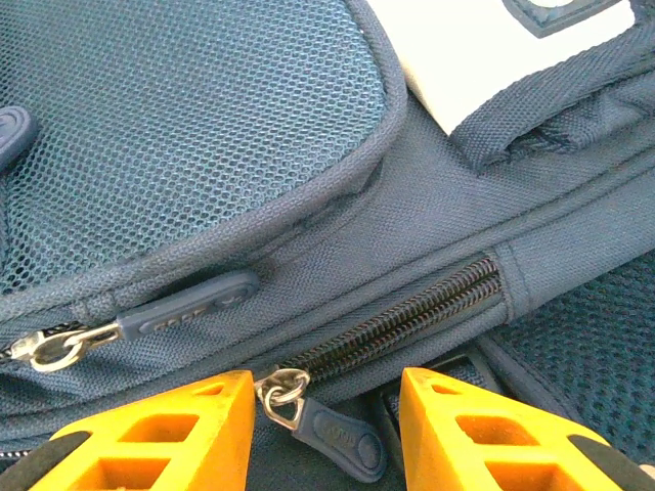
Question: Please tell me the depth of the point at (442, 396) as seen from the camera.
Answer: about 0.077m

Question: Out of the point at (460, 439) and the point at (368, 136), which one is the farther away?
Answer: the point at (368, 136)

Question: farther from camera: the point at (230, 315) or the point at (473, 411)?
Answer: the point at (230, 315)

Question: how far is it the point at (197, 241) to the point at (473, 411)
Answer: about 0.062m

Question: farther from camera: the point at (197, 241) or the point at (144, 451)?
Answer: the point at (197, 241)

